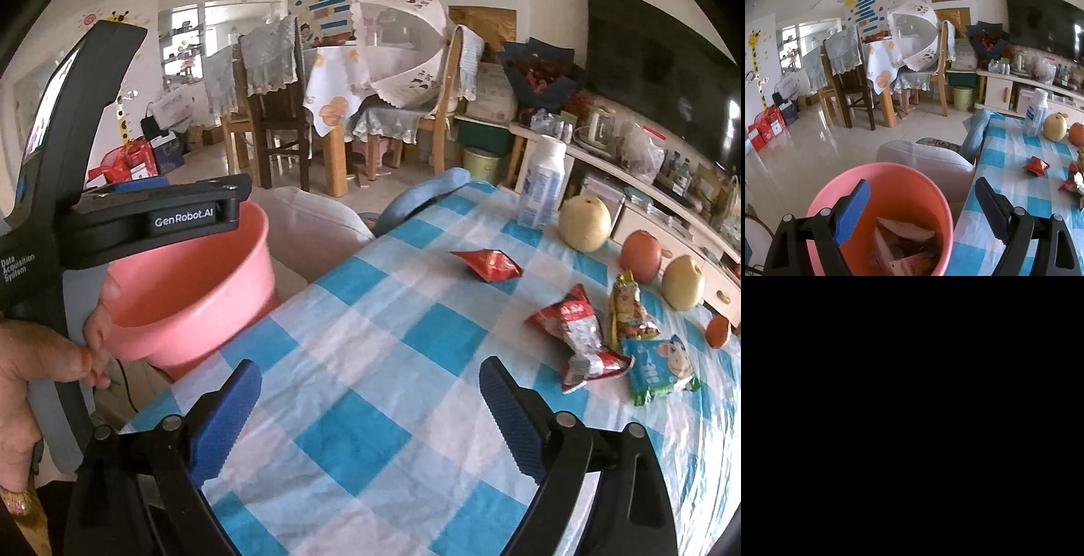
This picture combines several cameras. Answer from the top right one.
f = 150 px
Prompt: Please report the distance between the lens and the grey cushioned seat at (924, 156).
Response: 31.7 cm or so.

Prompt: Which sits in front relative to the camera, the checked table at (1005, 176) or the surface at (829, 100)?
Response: The checked table at (1005, 176) is nearer the lens.

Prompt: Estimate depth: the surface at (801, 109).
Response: Its depth is about 251.5 cm.

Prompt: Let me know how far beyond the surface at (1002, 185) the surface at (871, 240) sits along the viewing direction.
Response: 4.8 cm, approximately.

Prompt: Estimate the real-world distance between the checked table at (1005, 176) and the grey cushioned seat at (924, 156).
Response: Straight line: 17.3 cm.

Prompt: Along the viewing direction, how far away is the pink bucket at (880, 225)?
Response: Roughly 27.4 cm.

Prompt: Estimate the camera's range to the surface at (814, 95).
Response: Depth: 268.0 cm.

